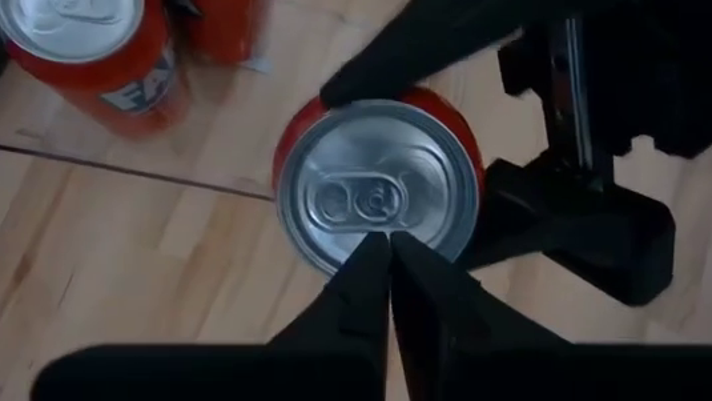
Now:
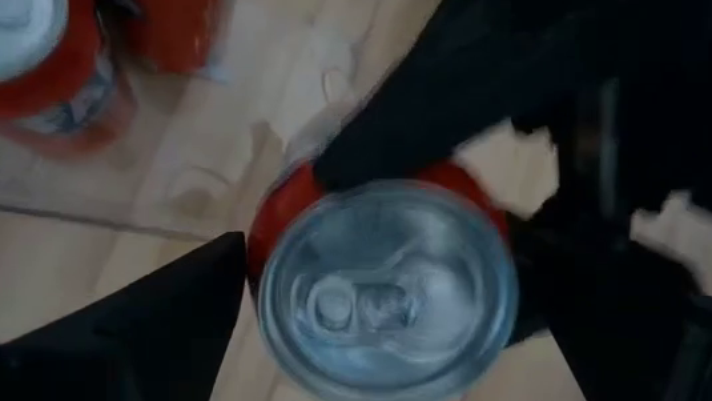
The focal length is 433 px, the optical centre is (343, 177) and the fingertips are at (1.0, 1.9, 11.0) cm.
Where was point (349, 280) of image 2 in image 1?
[346, 178]
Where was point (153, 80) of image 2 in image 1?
[206, 75]
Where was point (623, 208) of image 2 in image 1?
[600, 159]
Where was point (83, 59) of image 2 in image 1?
[153, 45]
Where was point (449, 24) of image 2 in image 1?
out of view
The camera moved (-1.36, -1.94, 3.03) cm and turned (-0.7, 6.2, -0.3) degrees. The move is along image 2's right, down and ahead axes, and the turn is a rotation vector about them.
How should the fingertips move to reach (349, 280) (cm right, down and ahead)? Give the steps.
Same point in image 1: (346, 178)
Lens distortion: small
With the camera's turn undone = (346, 178) rotated by (0.7, -6.2, 0.3) degrees = (299, 173)
Shift in y = 173 - 280 = -107 px
Pixels from centre = 173 - 177 = -4 px
Depth = (focal length * move down - pixels from centre * move ahead) / shift = (433 * (-1.94) - (-4) * 3.03) / (-107) = (-840.02 - (-12.12)) / (-107) = -827.9 / (-107) = 7.7 cm
Right of the camera = (x - centre x) * depth / focal length = (349 - 343) * 7.7 / 433 = 0.1 cm
Down from the camera = (y - centre y) * depth / focal length = (280 - 177) * 7.7 / 433 = 1.8 cm
Offset = (right, down, depth) - fingertips = (0.1, 1.8, 7.7) - (1.0, 1.9, 11.0) = (-0.9, -0.1, -3.3) cm
Between the fingers? maybe
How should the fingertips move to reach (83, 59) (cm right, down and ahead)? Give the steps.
Same point in image 1: (153, 45)
Lens distortion: small
With the camera's turn undone = (153, 45) rotated by (0.7, -6.2, 0.3) degrees = (94, 30)
Shift in y = 30 - 59 = -29 px
Pixels from centre = 30 - 177 = -147 px
Depth = (focal length * move down - pixels from centre * move ahead) / shift = (433 * (-1.94) - (-147) * 3.03) / (-29) = (-840.02 - (-445.41)) / (-29) = -394.61 / (-29) = 13.6 cm
Right of the camera ≈ -8.3 cm
Down from the camera ≈ -3.8 cm
Offset = (right, down, depth) - fingertips = (-8.3, -3.8, 13.6) - (1.0, 1.9, 11.0) = (-9.3, -5.7, 2.6) cm
Between the fingers? no
